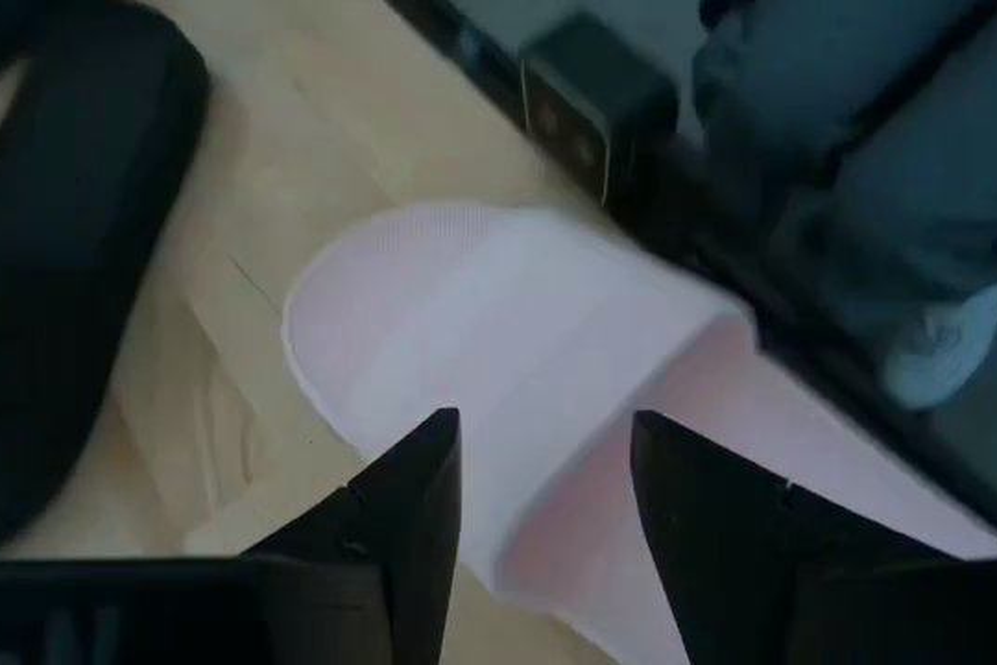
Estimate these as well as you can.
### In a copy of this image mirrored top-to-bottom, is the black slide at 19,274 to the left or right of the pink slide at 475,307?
left

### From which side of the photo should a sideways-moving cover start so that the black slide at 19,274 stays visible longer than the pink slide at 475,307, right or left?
right

